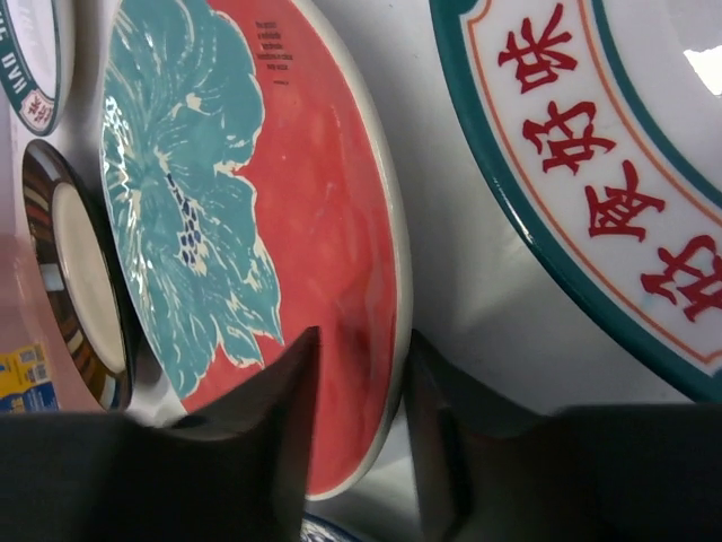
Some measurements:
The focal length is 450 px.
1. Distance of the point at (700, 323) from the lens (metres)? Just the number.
0.077
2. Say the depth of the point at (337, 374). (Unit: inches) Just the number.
6.1
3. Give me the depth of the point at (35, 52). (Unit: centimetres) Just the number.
34.0
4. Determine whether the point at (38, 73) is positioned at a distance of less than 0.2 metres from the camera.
no
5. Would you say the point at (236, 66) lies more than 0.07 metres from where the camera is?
yes
